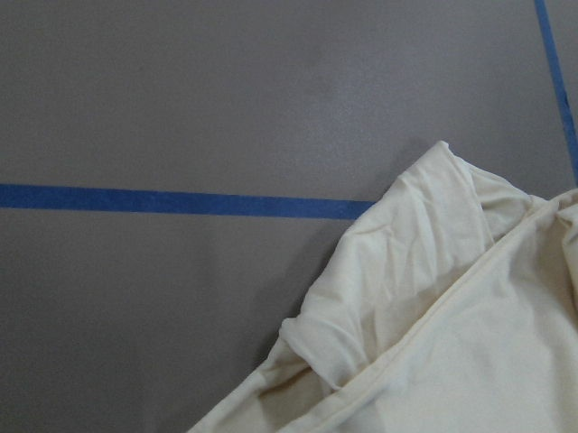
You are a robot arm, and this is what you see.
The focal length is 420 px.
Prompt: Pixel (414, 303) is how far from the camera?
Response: 19.4 cm

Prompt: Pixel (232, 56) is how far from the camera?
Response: 21.0 cm

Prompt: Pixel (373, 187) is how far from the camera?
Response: 21.5 cm

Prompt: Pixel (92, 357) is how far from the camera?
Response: 16.1 cm

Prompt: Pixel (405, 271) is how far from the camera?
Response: 19.7 cm

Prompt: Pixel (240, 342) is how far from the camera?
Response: 17.8 cm

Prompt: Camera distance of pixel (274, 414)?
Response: 17.1 cm

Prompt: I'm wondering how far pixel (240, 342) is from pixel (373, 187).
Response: 10.0 cm

